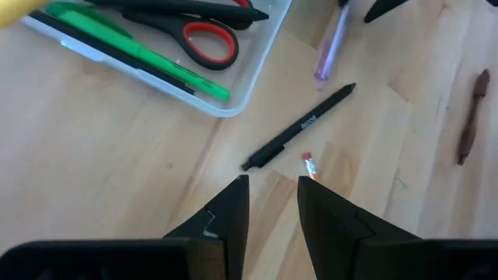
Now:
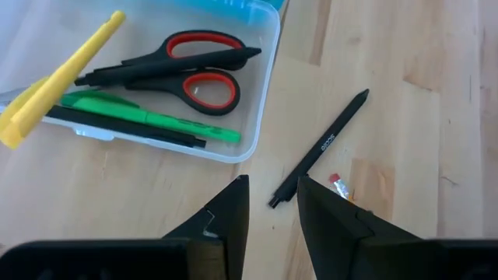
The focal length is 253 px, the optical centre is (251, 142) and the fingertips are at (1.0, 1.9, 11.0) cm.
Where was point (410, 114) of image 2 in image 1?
[384, 117]
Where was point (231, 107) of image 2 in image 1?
[226, 65]
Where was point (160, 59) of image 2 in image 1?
out of view
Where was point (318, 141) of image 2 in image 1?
[300, 119]
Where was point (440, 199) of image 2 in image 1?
[390, 196]
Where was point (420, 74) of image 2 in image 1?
[402, 83]
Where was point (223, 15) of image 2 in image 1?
out of view
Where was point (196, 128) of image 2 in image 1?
[187, 76]
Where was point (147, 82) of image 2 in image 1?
[146, 15]
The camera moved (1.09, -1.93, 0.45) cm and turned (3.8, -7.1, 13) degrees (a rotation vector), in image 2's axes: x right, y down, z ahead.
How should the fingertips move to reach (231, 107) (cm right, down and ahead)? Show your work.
Same point in image 1: (226, 65)
Lens distortion: small
Without the rotation = (226, 65) rotated by (-3.8, 7.1, -13) degrees = (243, 87)
Disparity in y = 87 - 107 = -20 px
Pixels from centre = 87 - 142 = -55 px
Depth = (focal length × move down - pixels from centre × move ahead) / disparity = (253 × (-1.93) - (-55) × 0.45) / (-20) = (-488.29 - (-24.75)) / (-20) = -463.54 / (-20) = 23.2 cm
Right of the camera = (x - centre x) × depth / focal length = (231 - 251) × 23.2 / 253 = -1.8 cm
Down from the camera = (y - centre y) × depth / focal length = (107 - 142) × 23.2 / 253 = -3.2 cm
From the fingertips = (right, down, depth) - fingertips = (-1.8, -3.2, 23.2) - (1.0, 1.9, 11.0) = (-2.8, -5.1, 12.2) cm
Would closing now pinch that exact spot? no
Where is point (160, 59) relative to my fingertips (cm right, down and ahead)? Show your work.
Same point in image 1: out of view, so can't triangulate
Estimated depth ≈ 21.4 cm
Right of the camera = (x - centre x) × depth / focal length = (160 - 251) × 21.4 / 253 = -7.7 cm
Down from the camera = (y - centre y) × depth / focal length = (59 - 142) × 21.4 / 253 = -7.0 cm
From the fingertips = (right, down, depth) - fingertips = (-7.7, -7.0, 21.4) - (1.0, 1.9, 11.0) = (-8.7, -8.9, 10.4) cm
Would closing now pinch that exact spot? no
